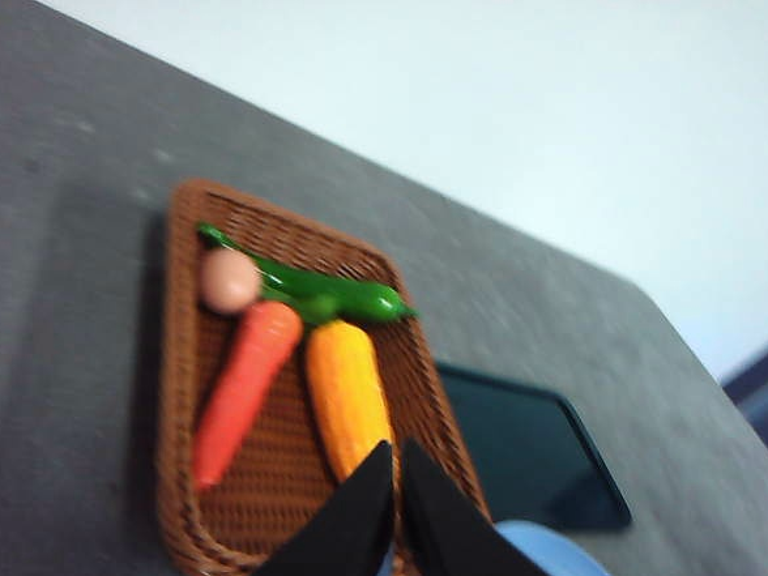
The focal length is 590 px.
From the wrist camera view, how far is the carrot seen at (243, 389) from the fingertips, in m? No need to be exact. 0.24 m.
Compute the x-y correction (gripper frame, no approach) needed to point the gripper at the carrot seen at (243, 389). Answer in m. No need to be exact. Left by 0.09 m and down by 0.09 m.
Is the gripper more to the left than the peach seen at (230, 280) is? No.
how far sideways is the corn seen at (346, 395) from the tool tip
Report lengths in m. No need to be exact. Left by 0.03 m.
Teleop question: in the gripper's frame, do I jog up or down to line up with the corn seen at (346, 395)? Down.
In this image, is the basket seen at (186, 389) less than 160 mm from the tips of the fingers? No.
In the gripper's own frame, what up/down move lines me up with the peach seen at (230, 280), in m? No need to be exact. Down by 0.05 m.
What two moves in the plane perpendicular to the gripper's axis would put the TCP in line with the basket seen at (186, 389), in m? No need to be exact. Left by 0.11 m and down by 0.07 m.
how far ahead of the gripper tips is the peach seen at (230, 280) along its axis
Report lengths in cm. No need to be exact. 28 cm.
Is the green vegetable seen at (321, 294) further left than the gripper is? Yes.
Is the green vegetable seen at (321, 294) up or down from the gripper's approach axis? Down.
